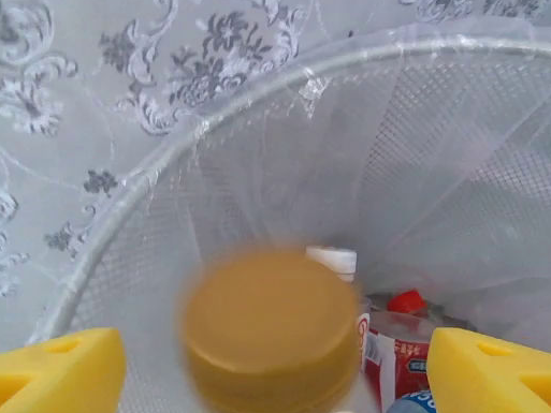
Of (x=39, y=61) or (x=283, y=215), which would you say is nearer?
(x=39, y=61)

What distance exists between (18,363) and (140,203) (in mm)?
72

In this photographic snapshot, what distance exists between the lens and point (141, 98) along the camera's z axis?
13.9cm

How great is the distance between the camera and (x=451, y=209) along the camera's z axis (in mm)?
242

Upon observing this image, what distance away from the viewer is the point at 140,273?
0.498ft

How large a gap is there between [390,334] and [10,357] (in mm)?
230

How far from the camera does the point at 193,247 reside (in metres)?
0.177

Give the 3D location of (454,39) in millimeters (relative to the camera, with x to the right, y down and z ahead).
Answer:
(68, -63, 158)

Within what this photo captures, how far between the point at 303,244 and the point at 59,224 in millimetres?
142

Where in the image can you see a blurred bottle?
(270, 338)

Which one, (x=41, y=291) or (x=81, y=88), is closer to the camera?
(x=81, y=88)

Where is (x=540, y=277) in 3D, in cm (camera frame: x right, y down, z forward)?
(14.8, 4.0, 23.7)

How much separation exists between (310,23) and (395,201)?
124 millimetres

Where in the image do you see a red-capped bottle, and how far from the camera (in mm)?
(397, 349), 256 mm

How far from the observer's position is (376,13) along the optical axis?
0.560 ft

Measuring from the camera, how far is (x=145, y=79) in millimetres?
135

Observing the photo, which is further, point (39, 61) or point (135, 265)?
point (135, 265)

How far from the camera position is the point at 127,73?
13.0 centimetres

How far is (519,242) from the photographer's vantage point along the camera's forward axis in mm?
234
